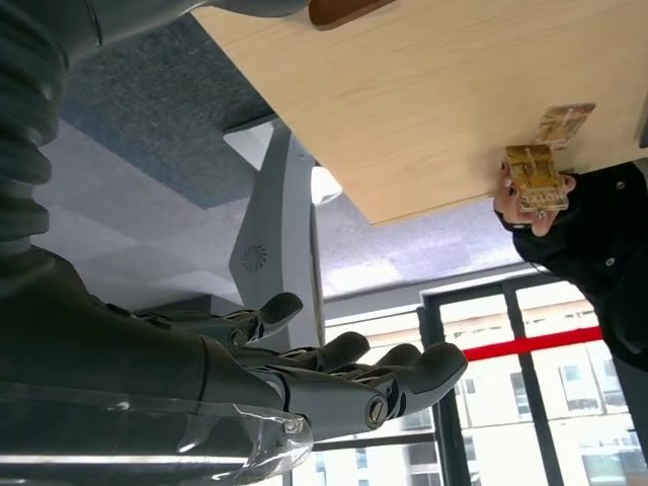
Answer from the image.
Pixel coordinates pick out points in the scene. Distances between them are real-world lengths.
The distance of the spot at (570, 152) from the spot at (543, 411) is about 10 ft.
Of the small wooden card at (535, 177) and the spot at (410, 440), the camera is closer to the small wooden card at (535, 177).
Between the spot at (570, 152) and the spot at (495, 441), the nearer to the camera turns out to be the spot at (570, 152).
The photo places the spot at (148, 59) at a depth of 4 ft.
